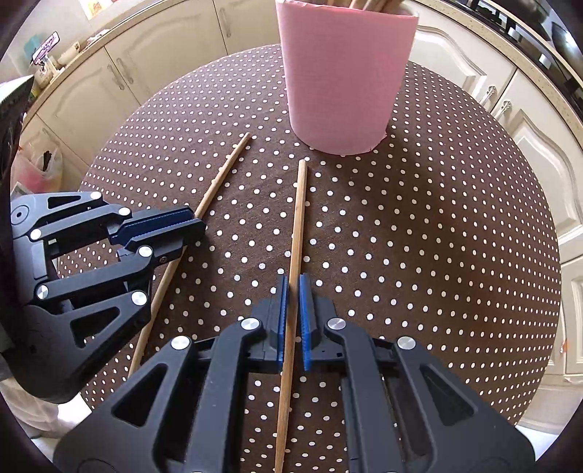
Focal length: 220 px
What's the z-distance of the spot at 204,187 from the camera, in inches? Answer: 6.3 in
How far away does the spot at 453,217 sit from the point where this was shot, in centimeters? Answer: 13.8 cm
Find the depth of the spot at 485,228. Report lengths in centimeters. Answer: 13.3 cm
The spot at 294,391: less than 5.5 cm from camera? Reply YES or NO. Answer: NO
